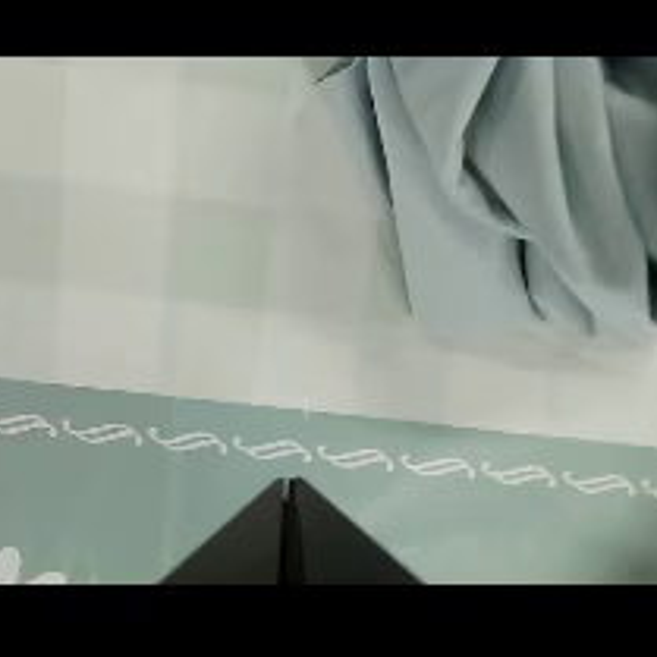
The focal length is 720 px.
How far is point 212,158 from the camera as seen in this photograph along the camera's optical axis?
286mm

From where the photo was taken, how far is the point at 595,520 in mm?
345

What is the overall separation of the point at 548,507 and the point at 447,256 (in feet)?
0.433

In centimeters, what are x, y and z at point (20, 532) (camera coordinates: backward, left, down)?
(-31.8, 14.1, 9.3)

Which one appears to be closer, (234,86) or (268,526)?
(268,526)

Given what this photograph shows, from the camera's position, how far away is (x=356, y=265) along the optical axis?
30.1 cm

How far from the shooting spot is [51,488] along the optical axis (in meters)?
0.314

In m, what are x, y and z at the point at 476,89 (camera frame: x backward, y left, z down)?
(-0.275, -0.054, -0.088)

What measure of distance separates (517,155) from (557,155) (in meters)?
0.016

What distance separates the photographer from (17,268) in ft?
0.948

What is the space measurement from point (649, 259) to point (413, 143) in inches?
4.16

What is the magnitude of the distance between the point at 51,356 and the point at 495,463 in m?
0.202

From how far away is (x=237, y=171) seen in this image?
0.288 metres

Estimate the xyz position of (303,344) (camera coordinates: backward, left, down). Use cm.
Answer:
(-30.8, 1.1, 0.7)

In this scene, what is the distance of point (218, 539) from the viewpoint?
148mm

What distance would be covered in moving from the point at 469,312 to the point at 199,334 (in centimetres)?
11.4

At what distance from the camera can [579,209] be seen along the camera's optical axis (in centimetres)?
28.4

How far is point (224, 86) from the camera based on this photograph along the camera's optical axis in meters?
0.279

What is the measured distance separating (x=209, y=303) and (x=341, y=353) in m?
0.060

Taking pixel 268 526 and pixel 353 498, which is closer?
pixel 268 526

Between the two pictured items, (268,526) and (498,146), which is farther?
(498,146)
